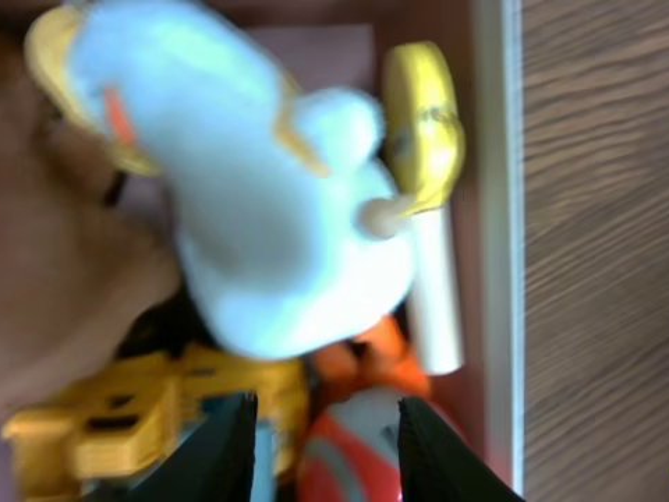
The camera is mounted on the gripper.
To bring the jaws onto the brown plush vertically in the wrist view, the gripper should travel 22 mm up.
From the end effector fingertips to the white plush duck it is 49 mm.
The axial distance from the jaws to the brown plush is 21 mm.
